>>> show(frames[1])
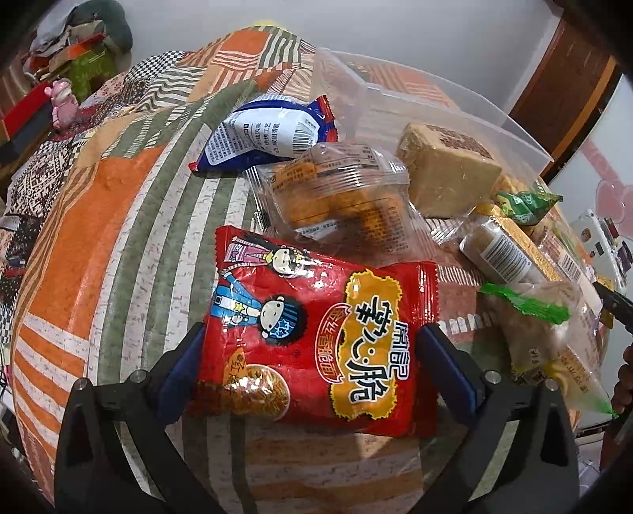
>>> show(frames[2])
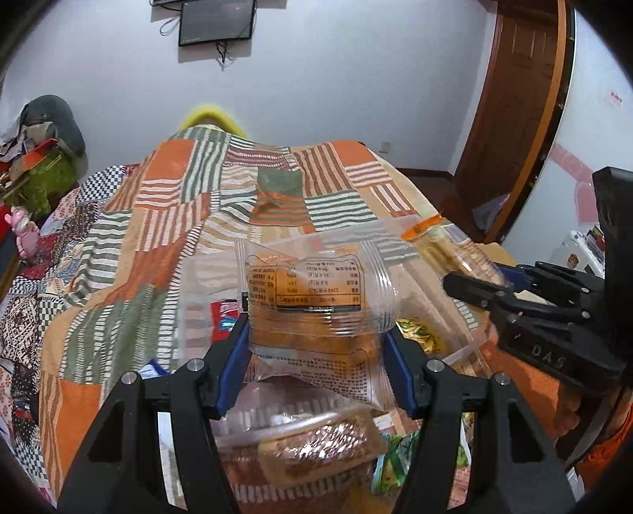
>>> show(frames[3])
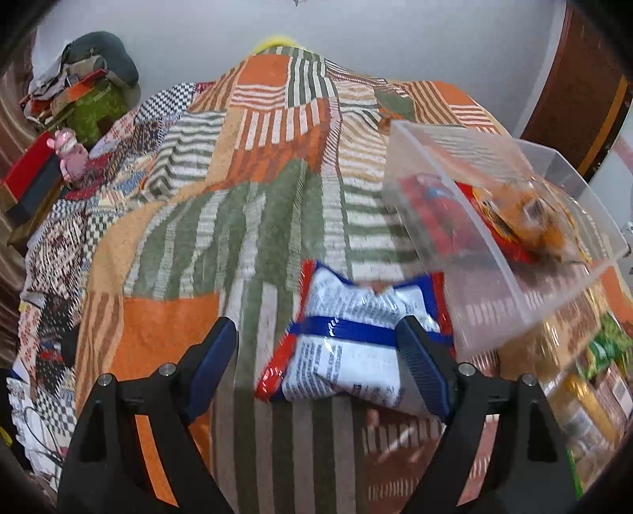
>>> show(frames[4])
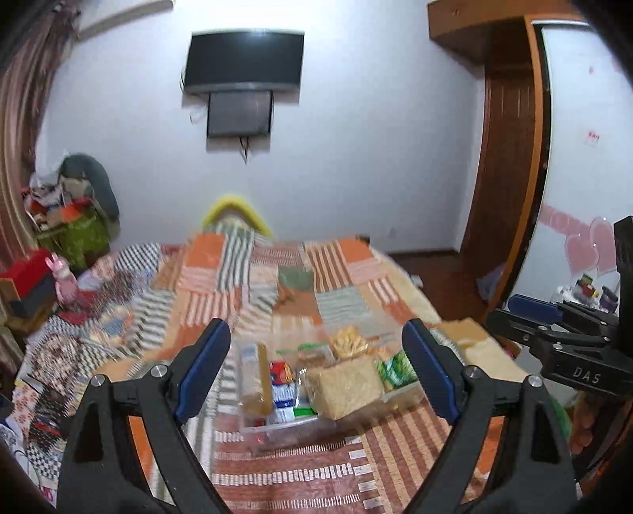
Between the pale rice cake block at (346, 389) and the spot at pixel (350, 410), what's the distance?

Looks like 2.5 cm.

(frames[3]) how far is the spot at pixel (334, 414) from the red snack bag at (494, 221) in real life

I'd say 18.2 cm.

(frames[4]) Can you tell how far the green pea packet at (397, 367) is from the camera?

I'd estimate 28.1 cm.

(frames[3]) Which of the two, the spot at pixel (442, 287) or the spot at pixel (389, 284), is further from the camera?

That would be the spot at pixel (389, 284).

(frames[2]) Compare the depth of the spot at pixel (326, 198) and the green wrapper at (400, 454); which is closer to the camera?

It looks like the green wrapper at (400, 454) is nearer.

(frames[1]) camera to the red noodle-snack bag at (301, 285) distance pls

9.2 cm.

